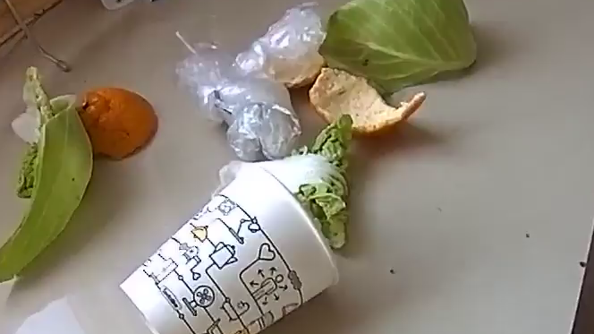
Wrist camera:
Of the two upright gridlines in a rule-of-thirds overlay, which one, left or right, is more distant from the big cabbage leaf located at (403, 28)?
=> Left.
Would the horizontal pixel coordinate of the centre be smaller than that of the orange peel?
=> No.
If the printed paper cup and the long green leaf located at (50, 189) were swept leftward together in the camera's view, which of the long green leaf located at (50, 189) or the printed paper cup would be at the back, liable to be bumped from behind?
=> The printed paper cup.
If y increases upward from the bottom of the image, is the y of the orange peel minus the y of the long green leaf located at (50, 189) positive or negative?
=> Positive.
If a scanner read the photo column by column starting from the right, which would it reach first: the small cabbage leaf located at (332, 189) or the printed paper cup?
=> The small cabbage leaf.
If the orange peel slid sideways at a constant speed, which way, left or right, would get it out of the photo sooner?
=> Left.
